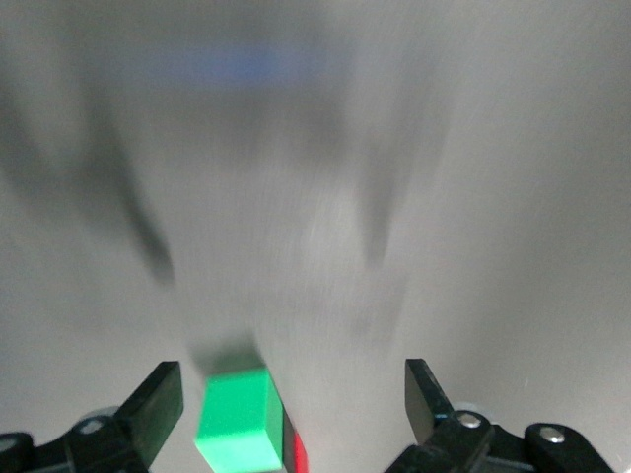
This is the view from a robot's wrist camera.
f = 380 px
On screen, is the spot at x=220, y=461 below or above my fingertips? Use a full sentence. In the shot, the spot at x=220, y=461 is below the fingertips.
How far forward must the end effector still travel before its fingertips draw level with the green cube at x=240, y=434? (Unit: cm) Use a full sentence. Ignoring sideways offset, the green cube at x=240, y=434 is ahead of the fingertips along the gripper's pointing direction by 0.9 cm.
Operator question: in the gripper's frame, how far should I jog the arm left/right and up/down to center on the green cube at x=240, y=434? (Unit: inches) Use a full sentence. The in-plane displacement from the gripper axis to the green cube at x=240, y=434 amounts to 1.0 in left and 1.1 in down.
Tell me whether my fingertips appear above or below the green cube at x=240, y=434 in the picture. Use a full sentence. The fingertips appear above the green cube at x=240, y=434 in the picture.
